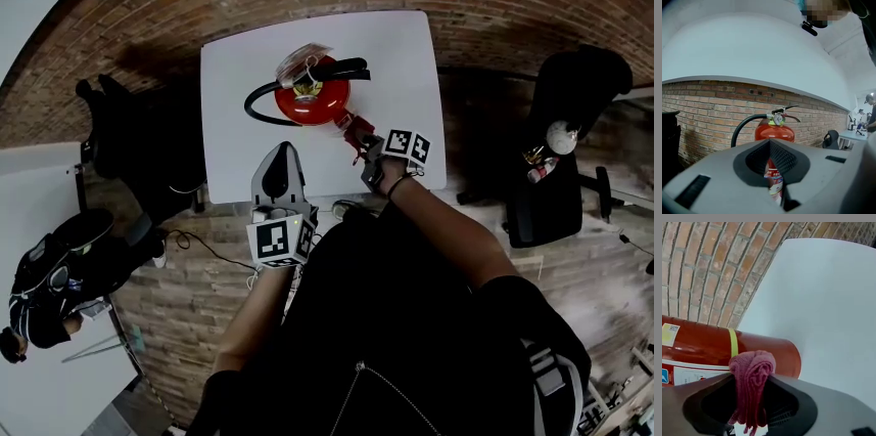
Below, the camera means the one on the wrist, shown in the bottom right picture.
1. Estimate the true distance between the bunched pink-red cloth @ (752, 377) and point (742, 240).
17.6 inches
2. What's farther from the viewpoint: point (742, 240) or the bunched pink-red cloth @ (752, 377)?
point (742, 240)
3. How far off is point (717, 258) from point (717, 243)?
2.4 inches
